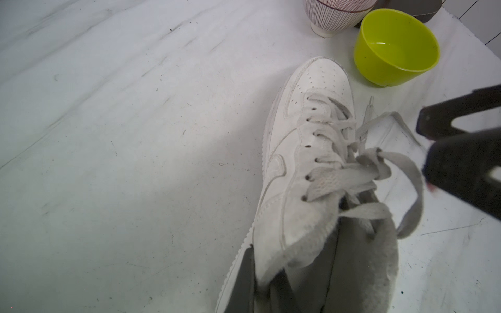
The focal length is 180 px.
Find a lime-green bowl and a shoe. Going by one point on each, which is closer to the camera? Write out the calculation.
Lime-green bowl: at (397, 49), depth ~ 28.1 cm
Shoe: at (319, 186), depth ~ 7.5 cm
Compare the depths: 7.5 < 28.1
Closer: shoe
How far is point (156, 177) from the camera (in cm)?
19.1
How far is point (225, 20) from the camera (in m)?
0.278
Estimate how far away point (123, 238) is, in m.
0.170
